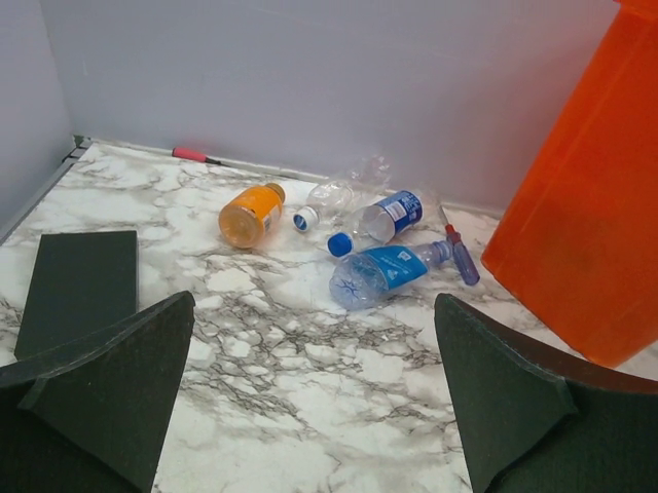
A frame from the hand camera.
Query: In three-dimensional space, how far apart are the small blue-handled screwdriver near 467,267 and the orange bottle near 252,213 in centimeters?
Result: 32.2 centimetres
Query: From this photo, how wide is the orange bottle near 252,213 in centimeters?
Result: 5.9 centimetres
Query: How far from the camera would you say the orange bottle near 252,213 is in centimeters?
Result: 50.5 centimetres
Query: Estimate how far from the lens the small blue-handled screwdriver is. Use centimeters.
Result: 59.7 centimetres
